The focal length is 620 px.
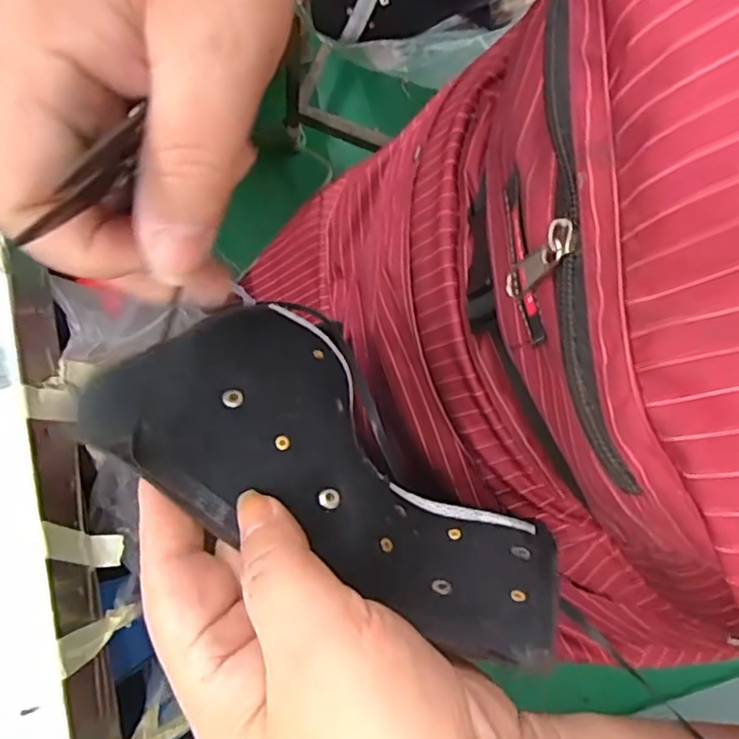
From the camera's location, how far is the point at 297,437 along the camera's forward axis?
203mm

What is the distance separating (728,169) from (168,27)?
120mm

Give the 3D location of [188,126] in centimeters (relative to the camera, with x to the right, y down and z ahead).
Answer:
(-4.1, -5.5, 13.8)

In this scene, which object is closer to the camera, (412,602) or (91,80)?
(91,80)

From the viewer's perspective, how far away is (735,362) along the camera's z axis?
0.391 feet

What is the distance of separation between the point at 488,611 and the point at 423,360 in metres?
0.124

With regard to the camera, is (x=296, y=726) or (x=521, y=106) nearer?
(x=296, y=726)

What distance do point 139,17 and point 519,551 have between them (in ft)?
0.620

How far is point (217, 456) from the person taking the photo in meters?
0.192

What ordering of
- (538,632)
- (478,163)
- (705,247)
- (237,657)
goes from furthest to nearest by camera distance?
(478,163)
(538,632)
(237,657)
(705,247)

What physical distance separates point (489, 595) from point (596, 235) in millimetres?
112

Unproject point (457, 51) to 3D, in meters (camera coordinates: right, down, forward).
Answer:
(0.074, -0.268, 0.520)

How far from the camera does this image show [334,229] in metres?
0.438

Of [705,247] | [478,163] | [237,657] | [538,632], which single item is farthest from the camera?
[478,163]

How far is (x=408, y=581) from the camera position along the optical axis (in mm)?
194

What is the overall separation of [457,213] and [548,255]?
107mm

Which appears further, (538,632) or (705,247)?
(538,632)

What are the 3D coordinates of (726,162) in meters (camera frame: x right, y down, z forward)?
(0.069, -0.040, 0.120)

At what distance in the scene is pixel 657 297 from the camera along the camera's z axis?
0.132 metres

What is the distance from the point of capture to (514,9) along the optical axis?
52.1 cm

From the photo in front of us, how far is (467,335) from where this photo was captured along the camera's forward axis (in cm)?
25.4

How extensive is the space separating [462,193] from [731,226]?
0.159 m

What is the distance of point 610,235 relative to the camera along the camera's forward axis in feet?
0.475
